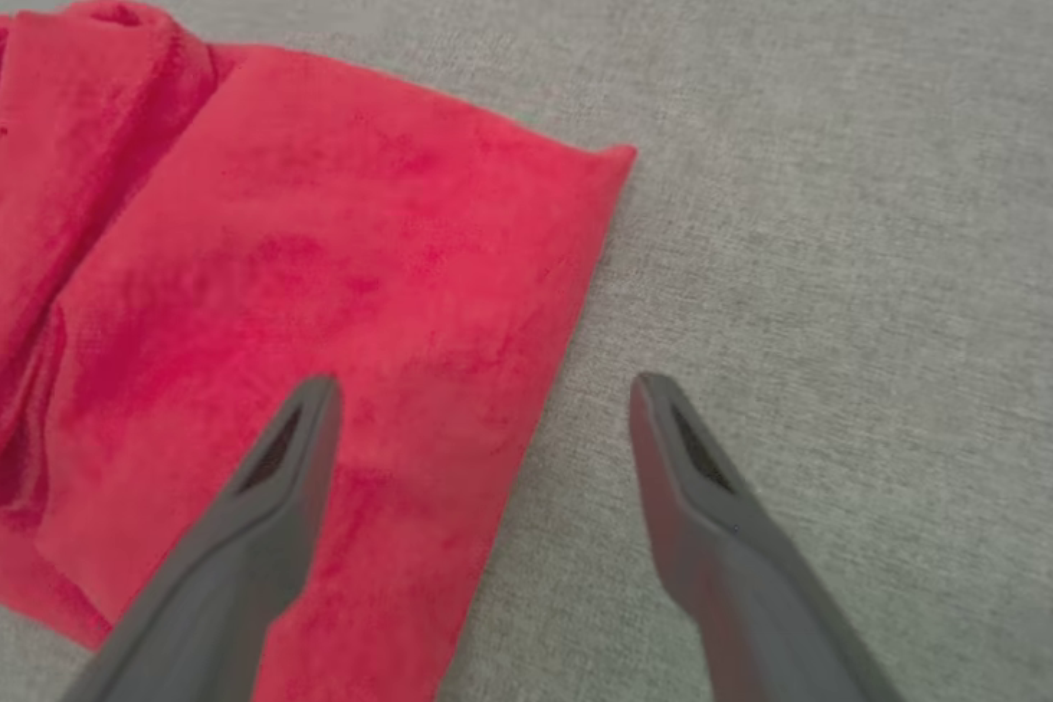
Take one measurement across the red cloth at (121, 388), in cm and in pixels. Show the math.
Actual span ≈ 16.0 cm
Edge pixels: (41, 621), (241, 46)
Span in pixels = √((241 - 41)² + (621 - 46)²) = 609 px
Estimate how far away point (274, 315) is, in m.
0.156
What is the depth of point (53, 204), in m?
0.156
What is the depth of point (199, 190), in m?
0.158
